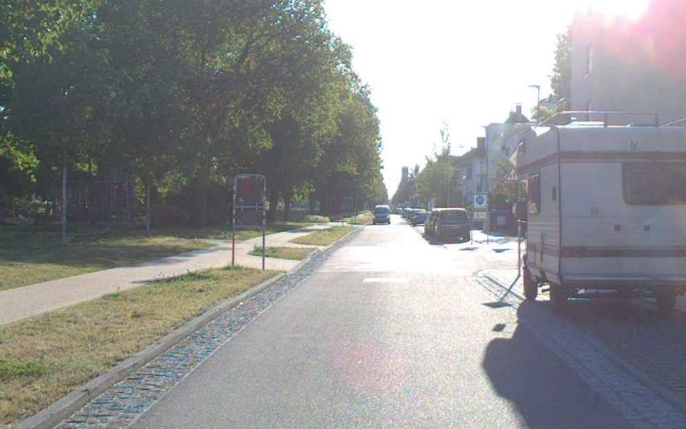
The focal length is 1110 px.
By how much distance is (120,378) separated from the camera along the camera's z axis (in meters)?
10.2

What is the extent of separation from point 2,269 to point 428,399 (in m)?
14.2

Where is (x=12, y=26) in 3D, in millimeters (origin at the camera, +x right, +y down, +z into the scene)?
(-5793, -3143, 20067)

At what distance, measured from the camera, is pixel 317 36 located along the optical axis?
49158 millimetres

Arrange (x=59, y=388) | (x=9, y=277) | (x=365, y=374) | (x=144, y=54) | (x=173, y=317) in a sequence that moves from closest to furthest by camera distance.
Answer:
(x=59, y=388) < (x=365, y=374) < (x=173, y=317) < (x=9, y=277) < (x=144, y=54)

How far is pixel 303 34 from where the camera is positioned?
1985 inches

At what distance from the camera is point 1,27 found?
1881 centimetres

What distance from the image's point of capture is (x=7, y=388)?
9.29m

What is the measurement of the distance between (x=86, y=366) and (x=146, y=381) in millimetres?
562

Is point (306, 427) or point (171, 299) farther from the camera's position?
point (171, 299)

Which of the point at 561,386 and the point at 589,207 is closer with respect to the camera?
the point at 561,386

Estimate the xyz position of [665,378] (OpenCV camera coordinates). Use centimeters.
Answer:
(304, 147, 1027)

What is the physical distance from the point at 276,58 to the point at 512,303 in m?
29.7

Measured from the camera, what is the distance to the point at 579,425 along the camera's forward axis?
8.08 metres

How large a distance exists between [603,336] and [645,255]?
196cm

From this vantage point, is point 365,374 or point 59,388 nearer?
point 59,388

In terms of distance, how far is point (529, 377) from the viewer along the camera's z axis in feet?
33.8

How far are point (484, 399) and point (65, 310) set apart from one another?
25.0ft

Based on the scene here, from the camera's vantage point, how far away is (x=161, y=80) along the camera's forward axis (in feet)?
130

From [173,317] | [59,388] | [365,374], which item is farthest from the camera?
[173,317]

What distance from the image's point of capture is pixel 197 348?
40.8 feet

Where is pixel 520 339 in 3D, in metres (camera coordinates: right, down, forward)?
(2.15, 1.44, 13.36)

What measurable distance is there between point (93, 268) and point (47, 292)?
6333 mm
